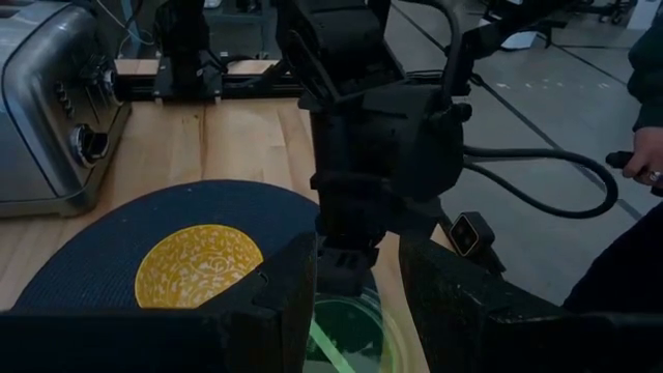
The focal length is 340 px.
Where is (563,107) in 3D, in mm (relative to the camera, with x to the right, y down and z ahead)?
(2026, -728, 2931)

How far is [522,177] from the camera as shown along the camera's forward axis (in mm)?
2126

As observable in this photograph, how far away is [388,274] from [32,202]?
445mm

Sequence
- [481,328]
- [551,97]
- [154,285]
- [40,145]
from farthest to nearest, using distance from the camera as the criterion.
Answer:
1. [551,97]
2. [40,145]
3. [154,285]
4. [481,328]

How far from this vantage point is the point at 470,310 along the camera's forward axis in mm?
64

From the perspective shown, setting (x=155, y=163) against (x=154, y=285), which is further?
(x=155, y=163)

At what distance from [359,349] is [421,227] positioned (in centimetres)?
15.0

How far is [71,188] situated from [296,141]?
33.6 centimetres

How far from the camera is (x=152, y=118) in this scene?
23.91 inches

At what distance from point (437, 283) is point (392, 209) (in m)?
0.217

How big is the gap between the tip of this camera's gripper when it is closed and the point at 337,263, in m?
0.166

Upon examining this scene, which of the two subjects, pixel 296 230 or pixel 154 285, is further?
pixel 296 230

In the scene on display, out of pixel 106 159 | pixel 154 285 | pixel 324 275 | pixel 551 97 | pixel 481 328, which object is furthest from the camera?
pixel 551 97

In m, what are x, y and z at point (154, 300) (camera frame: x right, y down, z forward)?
(-0.166, 0.103, 0.309)

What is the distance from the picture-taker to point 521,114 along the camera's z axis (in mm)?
2727

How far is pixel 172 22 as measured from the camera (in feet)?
1.802

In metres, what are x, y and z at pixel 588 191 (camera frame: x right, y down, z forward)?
(1.614, 0.009, 2.098)

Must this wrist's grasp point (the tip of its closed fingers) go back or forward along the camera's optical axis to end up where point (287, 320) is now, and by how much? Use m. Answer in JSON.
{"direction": "back", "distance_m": 0.045}

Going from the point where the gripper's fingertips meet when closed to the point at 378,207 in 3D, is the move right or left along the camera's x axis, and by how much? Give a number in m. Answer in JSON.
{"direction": "right", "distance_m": 0.029}

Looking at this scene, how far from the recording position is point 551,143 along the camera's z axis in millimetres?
2446

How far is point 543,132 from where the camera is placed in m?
2.560

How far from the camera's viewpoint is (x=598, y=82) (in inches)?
136.95

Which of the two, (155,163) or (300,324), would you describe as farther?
(155,163)

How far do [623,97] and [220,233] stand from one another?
425.2cm

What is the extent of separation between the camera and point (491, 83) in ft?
10.184

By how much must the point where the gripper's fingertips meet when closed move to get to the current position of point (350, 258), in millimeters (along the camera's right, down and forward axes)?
(4, 38, 168)

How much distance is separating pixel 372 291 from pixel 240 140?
35.1 cm
